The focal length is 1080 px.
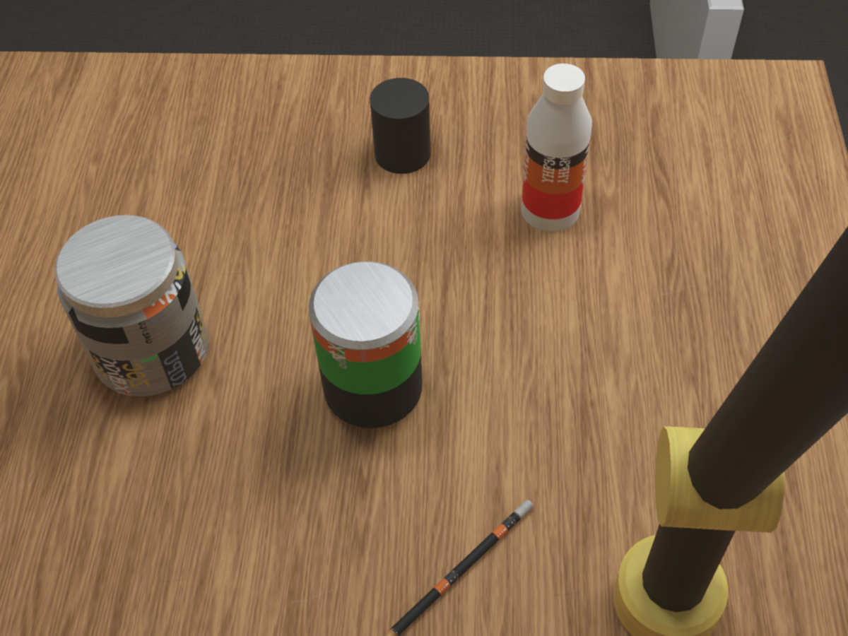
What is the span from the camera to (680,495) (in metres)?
0.54

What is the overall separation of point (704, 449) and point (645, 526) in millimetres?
247

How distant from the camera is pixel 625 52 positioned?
2409 mm

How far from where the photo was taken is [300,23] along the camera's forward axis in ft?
8.19

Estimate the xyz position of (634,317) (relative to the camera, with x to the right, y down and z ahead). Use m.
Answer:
(0.165, 0.000, 0.843)

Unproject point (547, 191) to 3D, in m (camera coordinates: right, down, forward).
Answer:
(0.098, -0.100, 0.859)

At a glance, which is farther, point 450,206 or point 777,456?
point 450,206

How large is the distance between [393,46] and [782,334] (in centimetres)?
216.2

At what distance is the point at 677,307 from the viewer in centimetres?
84.8

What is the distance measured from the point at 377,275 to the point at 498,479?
0.553 feet

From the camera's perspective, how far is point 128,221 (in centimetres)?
76.2

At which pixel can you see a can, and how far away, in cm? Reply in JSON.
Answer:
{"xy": [367, 343], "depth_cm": 70.2}

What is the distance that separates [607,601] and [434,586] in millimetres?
114

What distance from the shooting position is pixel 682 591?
0.64 metres

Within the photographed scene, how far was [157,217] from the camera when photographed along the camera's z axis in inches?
36.07

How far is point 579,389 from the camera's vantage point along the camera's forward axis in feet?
2.64

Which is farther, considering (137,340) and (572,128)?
(572,128)

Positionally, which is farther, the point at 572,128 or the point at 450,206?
the point at 450,206

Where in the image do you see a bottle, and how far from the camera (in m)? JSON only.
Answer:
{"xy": [556, 151], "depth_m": 0.822}
